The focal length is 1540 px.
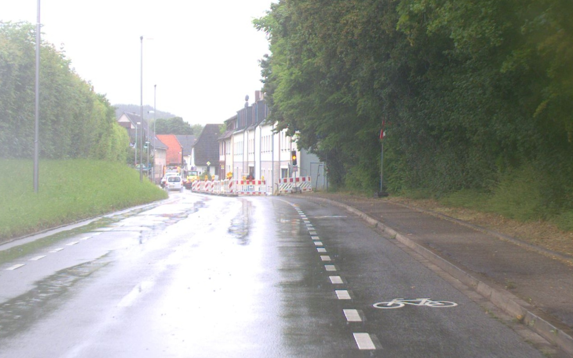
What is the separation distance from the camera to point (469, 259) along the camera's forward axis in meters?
20.2

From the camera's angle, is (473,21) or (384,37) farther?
(384,37)

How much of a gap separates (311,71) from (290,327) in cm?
4177

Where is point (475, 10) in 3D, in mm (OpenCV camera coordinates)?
(2964, -2633, 24152)

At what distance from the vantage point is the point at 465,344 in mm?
11952

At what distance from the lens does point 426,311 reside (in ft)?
47.9

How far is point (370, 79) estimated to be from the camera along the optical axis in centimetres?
4443

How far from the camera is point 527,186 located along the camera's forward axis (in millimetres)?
31243

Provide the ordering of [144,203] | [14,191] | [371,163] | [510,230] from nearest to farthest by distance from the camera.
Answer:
[510,230] < [14,191] < [144,203] < [371,163]

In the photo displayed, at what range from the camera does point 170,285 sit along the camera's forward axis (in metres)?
17.5

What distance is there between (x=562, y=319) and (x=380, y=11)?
2178 centimetres

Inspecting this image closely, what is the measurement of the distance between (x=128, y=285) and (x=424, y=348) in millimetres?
6413

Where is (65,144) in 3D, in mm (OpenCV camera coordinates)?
(-8498, -1322, 59192)

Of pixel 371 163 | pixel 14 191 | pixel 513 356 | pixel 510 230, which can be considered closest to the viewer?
pixel 513 356

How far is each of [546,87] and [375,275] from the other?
745 centimetres

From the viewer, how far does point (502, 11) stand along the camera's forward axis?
2405 centimetres

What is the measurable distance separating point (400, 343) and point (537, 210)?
1641 cm

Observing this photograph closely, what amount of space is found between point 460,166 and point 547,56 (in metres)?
16.2

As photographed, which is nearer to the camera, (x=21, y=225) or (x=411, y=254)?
(x=411, y=254)

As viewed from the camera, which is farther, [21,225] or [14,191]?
[14,191]

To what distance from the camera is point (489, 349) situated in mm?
11515

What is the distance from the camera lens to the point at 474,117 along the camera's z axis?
3323cm

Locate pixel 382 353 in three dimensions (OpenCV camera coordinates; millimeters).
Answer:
(716, 1298, 11540)
